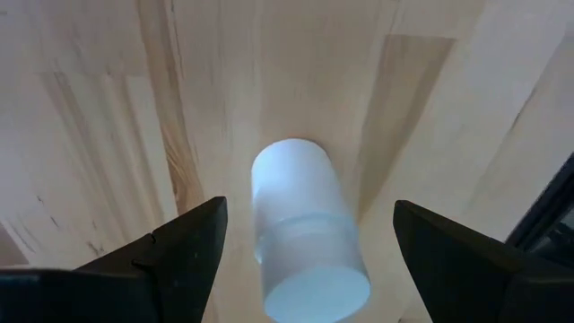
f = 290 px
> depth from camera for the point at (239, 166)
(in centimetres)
15.0 centimetres.
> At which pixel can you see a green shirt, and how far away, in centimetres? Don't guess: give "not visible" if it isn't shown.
not visible
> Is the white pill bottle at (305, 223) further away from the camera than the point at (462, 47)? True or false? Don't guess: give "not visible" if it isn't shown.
False.
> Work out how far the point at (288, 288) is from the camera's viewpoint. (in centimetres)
9.4 centimetres.
